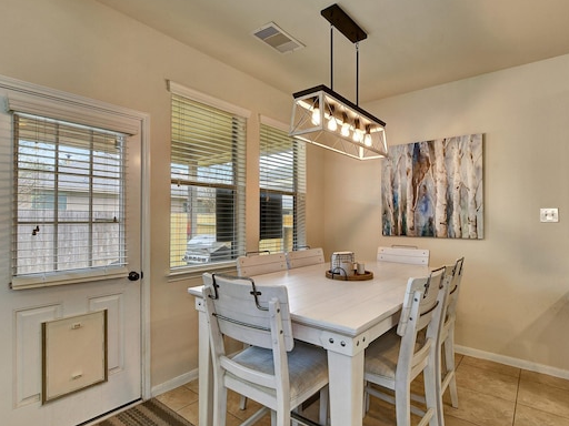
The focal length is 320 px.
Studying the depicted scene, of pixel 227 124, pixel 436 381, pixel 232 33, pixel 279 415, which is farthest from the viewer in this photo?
pixel 227 124

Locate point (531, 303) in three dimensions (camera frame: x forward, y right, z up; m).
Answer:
(2.70, 2.19, -0.80)

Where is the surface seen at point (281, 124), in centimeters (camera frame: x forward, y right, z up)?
(351, -2, 98)

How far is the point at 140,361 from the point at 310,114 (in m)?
2.12

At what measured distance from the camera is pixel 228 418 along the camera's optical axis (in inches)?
84.2

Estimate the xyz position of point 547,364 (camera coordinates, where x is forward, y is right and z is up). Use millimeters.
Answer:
(2624, 2259, -1301)

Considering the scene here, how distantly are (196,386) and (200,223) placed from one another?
132cm

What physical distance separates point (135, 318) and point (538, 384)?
3167 millimetres

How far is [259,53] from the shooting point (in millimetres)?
2740

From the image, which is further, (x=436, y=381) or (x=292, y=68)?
(x=292, y=68)

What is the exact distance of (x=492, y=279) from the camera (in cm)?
291

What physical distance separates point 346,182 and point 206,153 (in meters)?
1.88

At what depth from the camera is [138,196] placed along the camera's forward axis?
2.33m

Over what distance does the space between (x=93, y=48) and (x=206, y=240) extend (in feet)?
5.22

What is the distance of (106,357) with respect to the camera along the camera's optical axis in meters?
2.17

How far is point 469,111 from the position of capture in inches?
120

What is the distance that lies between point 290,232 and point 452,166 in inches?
73.6

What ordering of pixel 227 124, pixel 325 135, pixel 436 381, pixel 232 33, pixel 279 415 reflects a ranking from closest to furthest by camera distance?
pixel 279 415, pixel 436 381, pixel 232 33, pixel 227 124, pixel 325 135

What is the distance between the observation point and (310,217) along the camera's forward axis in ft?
12.9

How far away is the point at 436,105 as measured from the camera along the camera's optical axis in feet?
10.7

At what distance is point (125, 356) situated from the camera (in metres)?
2.27

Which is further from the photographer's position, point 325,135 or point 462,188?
point 325,135

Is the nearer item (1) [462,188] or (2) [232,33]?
(2) [232,33]
